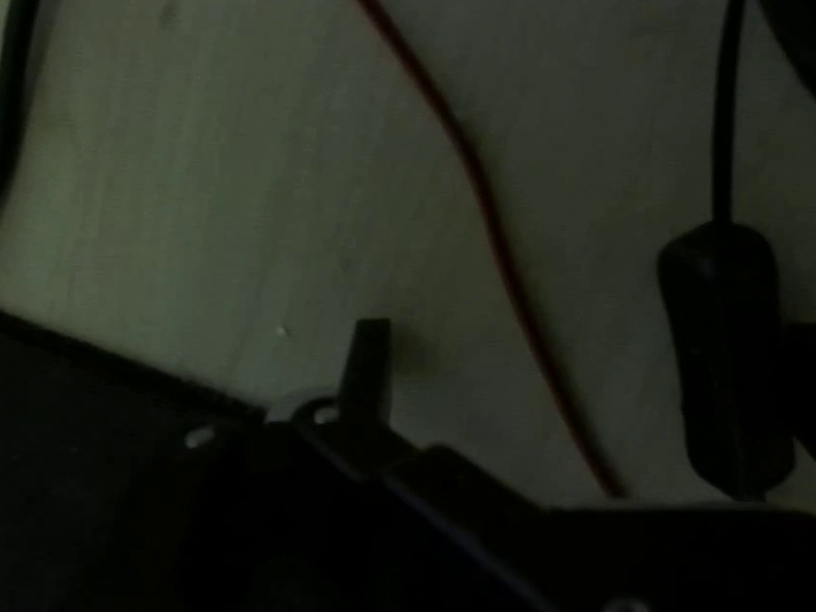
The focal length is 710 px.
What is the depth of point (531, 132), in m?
0.143
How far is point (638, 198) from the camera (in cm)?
14.7
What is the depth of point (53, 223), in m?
0.149
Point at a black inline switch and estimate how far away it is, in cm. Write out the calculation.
Position in the image: (714, 264)
Edges: (679, 370), (778, 353)
Apparent size = sqrt((778 - 679)**2 + (370 - 353)**2) = 100 px
Real size ~ 1.9 cm
Depth = focal length * real size / apparent size = 710 * 1.9 / 100 = 13.5 cm
